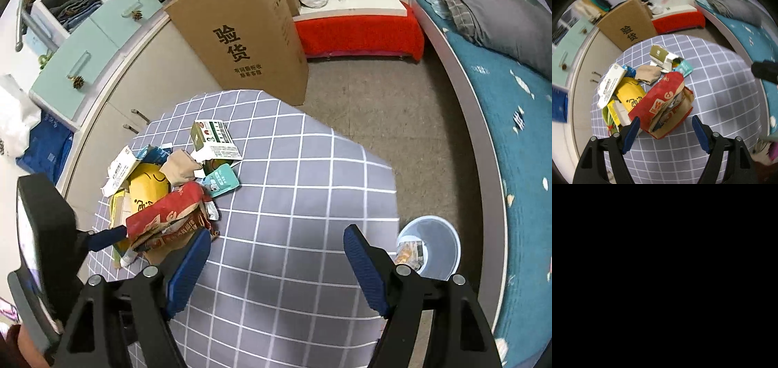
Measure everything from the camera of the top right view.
Prompt: Give me the range from the camera to the white box at <611, 86>. (in mm) Leave out the unit.
Response: 156

Prompt: I want to know how far point <661, 90> is from the camera. (in mm) Leave out the unit.
Response: 154

Prompt: Say the depth of the beige crumpled wrapper at <648, 74>. (in mm) Leave out the unit.
Response: 196

Prompt: Which is nearer to us in this shot, the teal packet at <684, 68> or the torn red paper bag at <663, 101>?
Response: torn red paper bag

Prompt: The olive-and-white carton at <662, 56> is less than 300 mm from camera, true? Write 1 for yes and 0 for no.
Response: 1

Prompt: What distance is the grey checked tablecloth at <714, 87> from the camera at? (in mm) Leave out the unit.
Response: 174

